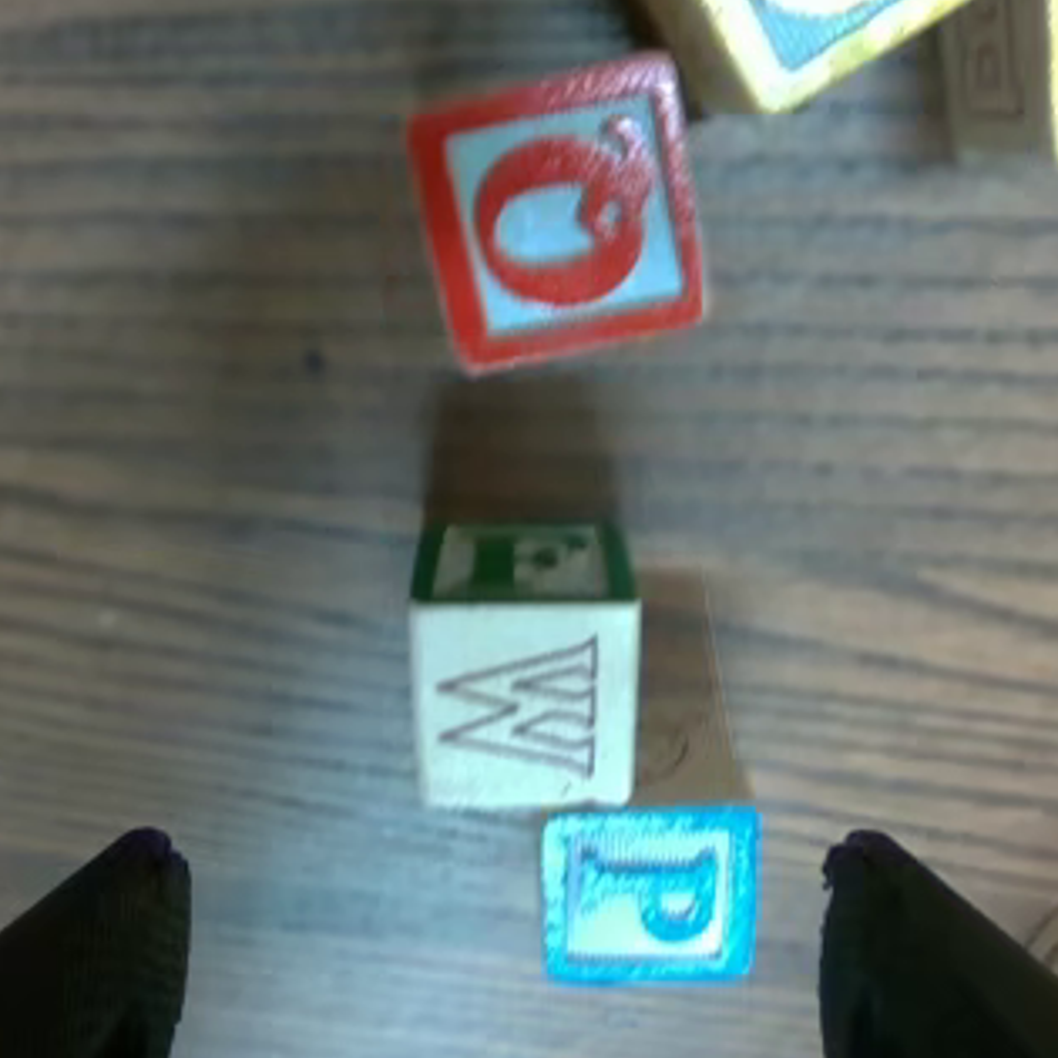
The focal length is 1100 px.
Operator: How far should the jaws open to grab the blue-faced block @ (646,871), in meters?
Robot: 0.029 meters
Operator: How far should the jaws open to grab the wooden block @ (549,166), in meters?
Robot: 0.029 meters
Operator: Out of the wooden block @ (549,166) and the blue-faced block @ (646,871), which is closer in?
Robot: The wooden block
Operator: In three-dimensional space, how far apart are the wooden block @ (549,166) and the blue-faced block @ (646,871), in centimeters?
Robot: 9.4 centimeters
